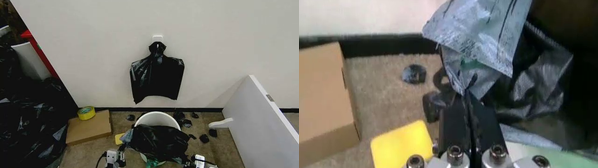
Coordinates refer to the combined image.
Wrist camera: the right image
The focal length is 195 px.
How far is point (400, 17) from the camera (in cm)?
47.5
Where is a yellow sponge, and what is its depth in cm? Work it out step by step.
Location: (403, 146)
Opposite edges: (373, 159), (430, 138)
Span in pixels = sqrt((430 - 373)**2 + (159 - 138)**2) = 61 px
True span ~ 11.3 cm
Depth = focal length * true span / span in pixels = 195 * 11.3 / 61 = 36.1 cm
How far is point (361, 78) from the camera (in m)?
0.48
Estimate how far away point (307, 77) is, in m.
0.39
